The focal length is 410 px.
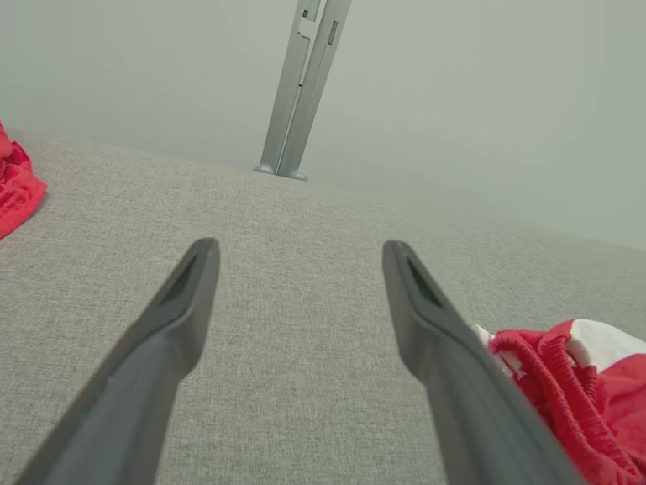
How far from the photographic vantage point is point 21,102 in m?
0.61

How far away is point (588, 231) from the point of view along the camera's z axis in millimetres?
974

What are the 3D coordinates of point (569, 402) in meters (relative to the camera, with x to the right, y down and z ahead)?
(0.124, 0.081, 0.217)

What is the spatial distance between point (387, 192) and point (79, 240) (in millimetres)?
647

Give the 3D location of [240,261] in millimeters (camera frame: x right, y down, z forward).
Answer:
(-57, 13, 283)

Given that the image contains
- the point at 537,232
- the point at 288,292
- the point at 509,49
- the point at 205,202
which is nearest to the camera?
the point at 288,292

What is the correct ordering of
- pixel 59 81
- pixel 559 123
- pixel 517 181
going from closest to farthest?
pixel 59 81 → pixel 559 123 → pixel 517 181

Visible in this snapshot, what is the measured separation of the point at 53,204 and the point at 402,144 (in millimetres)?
622

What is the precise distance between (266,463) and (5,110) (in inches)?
28.73

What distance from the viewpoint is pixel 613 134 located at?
833 mm

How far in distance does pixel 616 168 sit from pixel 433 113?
439mm

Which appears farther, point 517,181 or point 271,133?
point 517,181

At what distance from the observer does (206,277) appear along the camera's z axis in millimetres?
92

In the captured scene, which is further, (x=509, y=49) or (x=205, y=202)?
(x=509, y=49)

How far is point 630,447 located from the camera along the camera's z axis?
21.6cm

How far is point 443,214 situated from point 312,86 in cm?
34.8

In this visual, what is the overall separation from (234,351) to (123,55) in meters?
0.58

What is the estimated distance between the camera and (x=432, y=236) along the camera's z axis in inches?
16.06

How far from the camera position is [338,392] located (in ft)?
0.73

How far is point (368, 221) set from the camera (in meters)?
0.40

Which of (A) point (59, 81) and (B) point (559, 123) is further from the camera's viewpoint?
(B) point (559, 123)

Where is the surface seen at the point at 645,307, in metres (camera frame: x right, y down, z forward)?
(0.323, 0.065, 0.430)

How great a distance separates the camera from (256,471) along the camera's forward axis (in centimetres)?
18.0
